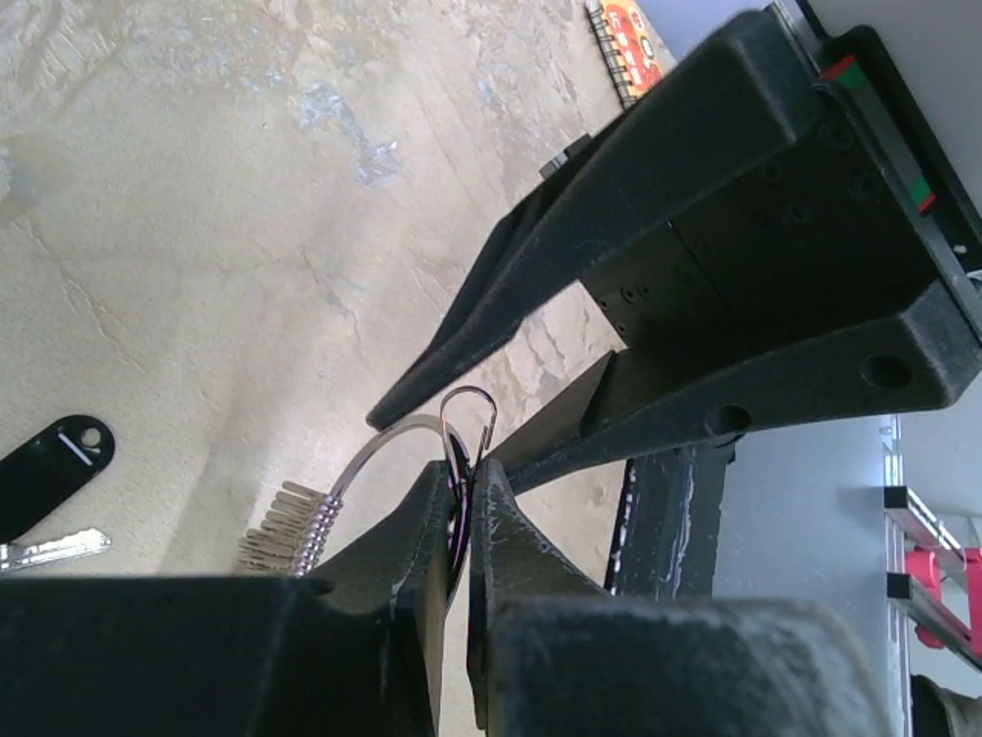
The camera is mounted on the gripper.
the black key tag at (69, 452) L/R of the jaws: left
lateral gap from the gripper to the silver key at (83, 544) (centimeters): left: 13.2
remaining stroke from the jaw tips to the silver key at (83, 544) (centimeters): 1.1
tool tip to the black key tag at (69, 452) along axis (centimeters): 3.4
